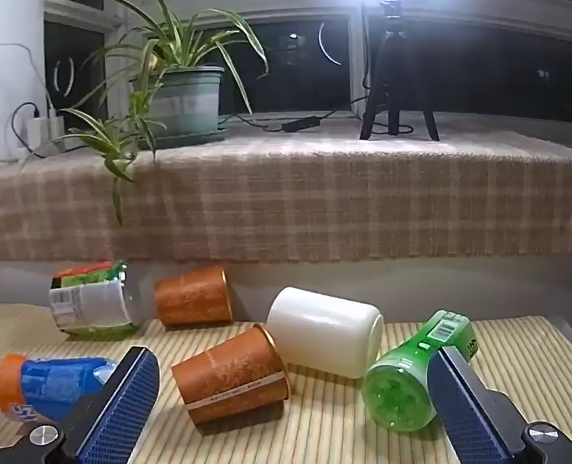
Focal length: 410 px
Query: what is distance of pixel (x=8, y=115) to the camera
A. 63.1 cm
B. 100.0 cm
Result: A. 63.1 cm
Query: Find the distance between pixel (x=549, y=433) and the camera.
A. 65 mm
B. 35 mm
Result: A. 65 mm
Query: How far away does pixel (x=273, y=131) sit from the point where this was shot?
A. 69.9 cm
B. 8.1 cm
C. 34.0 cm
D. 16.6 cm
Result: A. 69.9 cm
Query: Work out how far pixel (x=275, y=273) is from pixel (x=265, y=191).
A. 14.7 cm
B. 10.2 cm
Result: B. 10.2 cm
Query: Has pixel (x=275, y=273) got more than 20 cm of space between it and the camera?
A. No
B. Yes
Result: B. Yes
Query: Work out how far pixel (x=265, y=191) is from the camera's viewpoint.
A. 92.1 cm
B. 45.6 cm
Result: B. 45.6 cm
